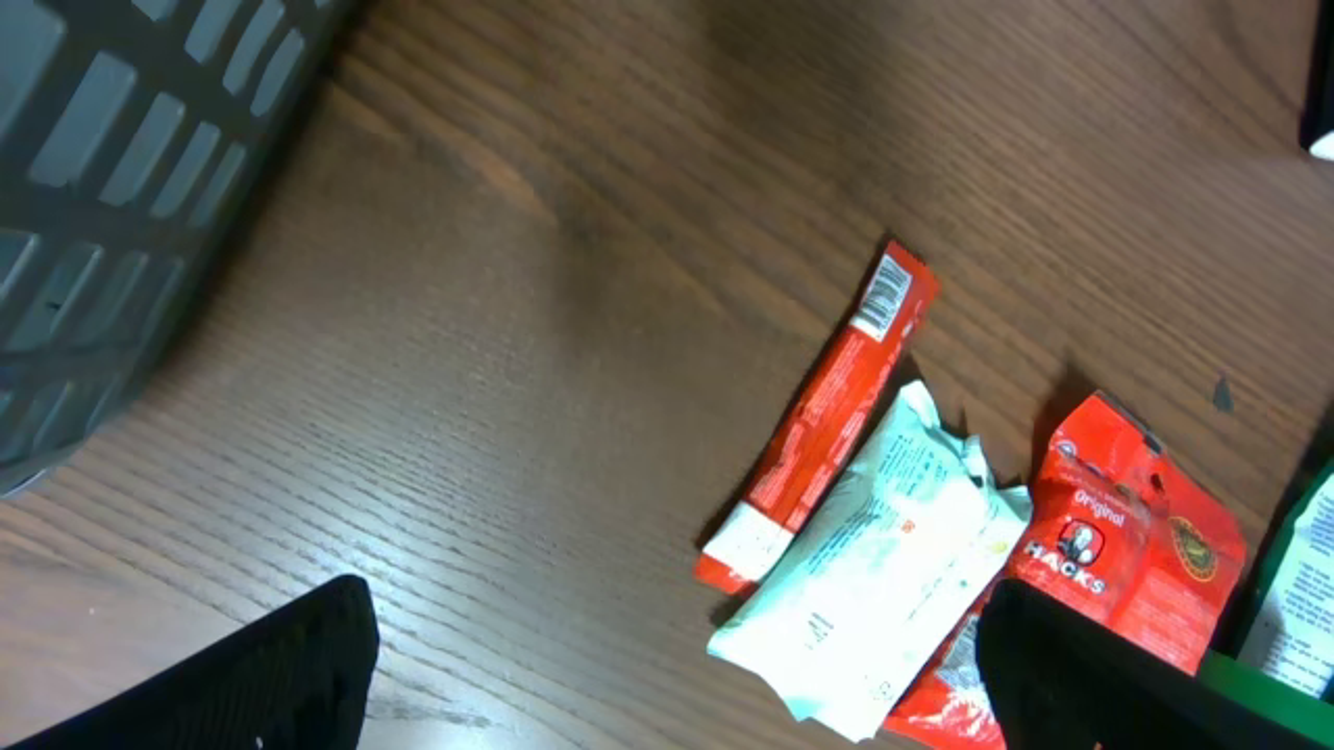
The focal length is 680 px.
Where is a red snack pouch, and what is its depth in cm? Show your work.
Location: (803, 459)
Endpoints: (724, 589), (920, 262)
Apparent size = sqrt((920 - 724)^2 + (589 - 262)^2) = 381 px
Physical size: about 15.4 cm
Depth = focal length * physical size / apparent size = 680 * 15.4 / 381 = 27.5 cm
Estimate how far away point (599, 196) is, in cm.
25.8
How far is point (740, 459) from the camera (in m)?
0.273
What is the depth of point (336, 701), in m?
0.086
